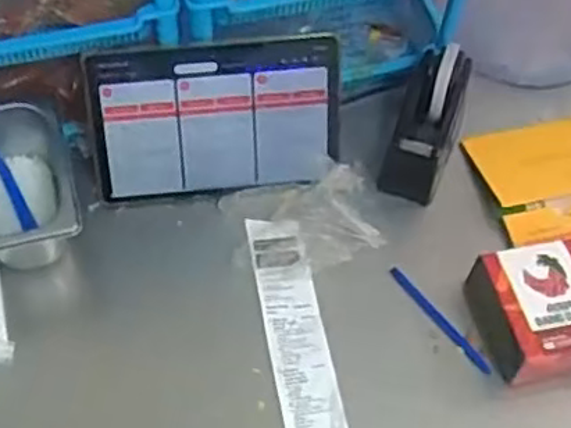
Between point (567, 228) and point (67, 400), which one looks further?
point (567, 228)

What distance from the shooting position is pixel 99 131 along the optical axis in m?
0.79

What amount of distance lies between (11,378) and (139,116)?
280 millimetres

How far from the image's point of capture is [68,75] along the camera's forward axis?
2.806ft

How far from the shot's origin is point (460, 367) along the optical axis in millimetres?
762

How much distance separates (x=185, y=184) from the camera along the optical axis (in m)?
0.83

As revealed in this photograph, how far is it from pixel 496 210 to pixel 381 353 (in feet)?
0.66

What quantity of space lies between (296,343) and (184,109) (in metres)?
0.25

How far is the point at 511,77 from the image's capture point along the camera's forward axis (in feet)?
3.19

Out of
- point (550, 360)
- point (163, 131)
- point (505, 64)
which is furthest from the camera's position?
point (505, 64)

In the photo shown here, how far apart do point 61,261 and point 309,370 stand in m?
0.28

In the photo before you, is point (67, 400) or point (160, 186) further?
point (160, 186)

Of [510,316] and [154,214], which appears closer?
[510,316]

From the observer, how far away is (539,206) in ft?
2.78

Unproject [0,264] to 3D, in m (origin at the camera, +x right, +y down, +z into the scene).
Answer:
(-0.283, 0.051, 0.777)

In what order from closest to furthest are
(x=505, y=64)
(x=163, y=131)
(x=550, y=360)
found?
(x=550, y=360) → (x=163, y=131) → (x=505, y=64)

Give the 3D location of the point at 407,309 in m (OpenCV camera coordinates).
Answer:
(0.118, 0.093, 0.797)

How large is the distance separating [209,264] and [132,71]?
20.7 cm

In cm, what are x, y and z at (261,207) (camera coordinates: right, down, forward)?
(-2.5, -0.7, 82.5)

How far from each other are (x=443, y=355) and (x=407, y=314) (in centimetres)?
5.2

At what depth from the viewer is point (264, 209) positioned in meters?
0.82

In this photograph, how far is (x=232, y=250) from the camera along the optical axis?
81.0cm

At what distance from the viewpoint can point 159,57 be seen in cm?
76.9
